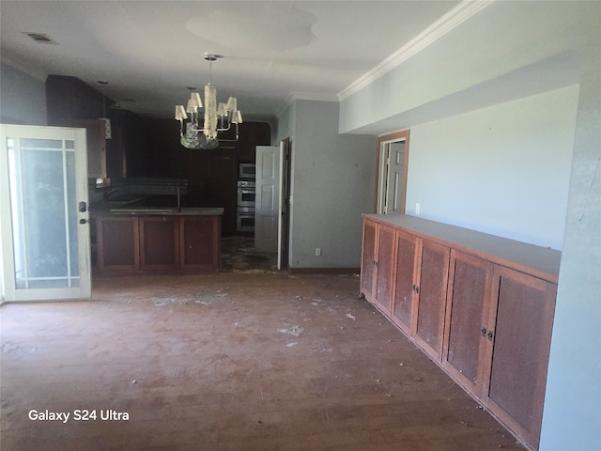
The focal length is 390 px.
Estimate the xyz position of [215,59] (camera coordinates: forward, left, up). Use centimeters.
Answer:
(383, 83, 162)

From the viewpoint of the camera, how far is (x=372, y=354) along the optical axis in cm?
322

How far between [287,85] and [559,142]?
3.26 m

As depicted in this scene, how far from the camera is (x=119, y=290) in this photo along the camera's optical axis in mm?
4770

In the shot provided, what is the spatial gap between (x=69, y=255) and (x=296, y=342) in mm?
2778

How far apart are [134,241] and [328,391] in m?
3.81

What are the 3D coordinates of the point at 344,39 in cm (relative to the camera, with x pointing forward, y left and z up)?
(316, -35, 149)

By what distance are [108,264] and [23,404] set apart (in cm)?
315

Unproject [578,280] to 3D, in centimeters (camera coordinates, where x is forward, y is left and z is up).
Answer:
(160, -113, -22)

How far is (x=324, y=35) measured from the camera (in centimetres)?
307

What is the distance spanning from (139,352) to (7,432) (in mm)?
1040

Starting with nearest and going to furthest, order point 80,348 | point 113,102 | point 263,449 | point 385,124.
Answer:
1. point 263,449
2. point 80,348
3. point 385,124
4. point 113,102

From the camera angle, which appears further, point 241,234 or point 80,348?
point 241,234

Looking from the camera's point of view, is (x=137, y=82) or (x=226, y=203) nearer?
(x=137, y=82)

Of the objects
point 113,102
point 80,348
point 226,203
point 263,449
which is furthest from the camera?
point 226,203

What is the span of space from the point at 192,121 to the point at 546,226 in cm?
442

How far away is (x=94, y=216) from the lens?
17.5 feet

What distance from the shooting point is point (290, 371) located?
2.90 meters

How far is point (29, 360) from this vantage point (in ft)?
9.78

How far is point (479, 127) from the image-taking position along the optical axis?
330 centimetres

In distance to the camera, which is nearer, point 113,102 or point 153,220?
point 153,220

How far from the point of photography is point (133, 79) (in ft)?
16.0

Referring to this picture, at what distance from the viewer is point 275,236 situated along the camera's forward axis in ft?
24.0
